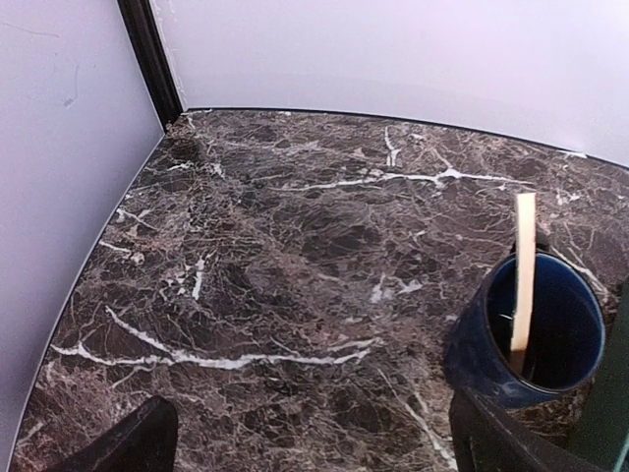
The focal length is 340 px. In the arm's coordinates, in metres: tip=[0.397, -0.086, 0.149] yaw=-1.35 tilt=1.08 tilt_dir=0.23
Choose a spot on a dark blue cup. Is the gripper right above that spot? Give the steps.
Dark blue cup: pixel (566, 339)
Spot straight below the gripper: (316, 441)
Offset right in the image ~ 0.168 m
Offset up in the image ~ 0.034 m
Image right, in the arm's axes = (cos(yaw), sin(yaw)) = (cos(-1.35), sin(-1.35)) = (0.219, -0.976)
Image up, in the arm's axes = (-sin(yaw), cos(yaw)) = (0.976, 0.219)
Move = offset right * image right + offset up * image up = 0.168 * (0.219, -0.976) + 0.034 * (0.976, 0.219) = (0.070, -0.157) m
Target = tip + move = (0.397, -0.086) + (0.070, -0.157) = (0.467, -0.243) m
Distance to move = sqrt(0.070**2 + (-0.157)**2) = 0.172 m
Lined up (within 0.02 m)? 0.172 >= 0.02, so no
